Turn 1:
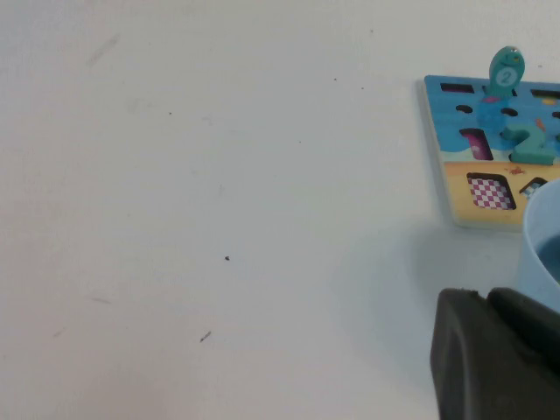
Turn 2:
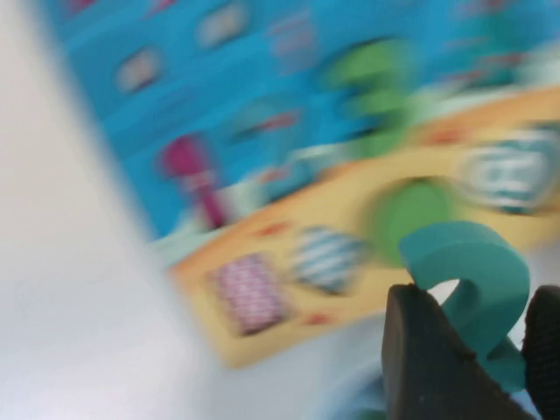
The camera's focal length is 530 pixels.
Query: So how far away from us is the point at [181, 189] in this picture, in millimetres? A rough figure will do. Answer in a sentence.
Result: I'd estimate 226mm.
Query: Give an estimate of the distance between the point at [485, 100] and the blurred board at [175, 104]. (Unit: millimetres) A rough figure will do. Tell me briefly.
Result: Approximately 124mm.
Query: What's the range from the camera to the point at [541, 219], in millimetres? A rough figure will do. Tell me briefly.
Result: Depth: 225mm.
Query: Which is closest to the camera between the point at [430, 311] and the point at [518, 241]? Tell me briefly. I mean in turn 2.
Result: The point at [430, 311], it seems.
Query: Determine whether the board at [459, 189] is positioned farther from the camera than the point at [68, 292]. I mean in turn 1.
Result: Yep
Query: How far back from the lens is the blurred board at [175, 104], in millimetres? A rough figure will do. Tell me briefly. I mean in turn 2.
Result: Close to 215mm.
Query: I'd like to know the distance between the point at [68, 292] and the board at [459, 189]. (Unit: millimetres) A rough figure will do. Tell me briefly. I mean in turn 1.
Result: Estimated: 231mm.
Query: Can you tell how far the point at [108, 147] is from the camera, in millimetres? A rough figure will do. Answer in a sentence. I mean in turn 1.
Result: The depth is 358mm.
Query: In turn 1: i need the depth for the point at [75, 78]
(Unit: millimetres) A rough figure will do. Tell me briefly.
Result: Somewhere near 427mm.
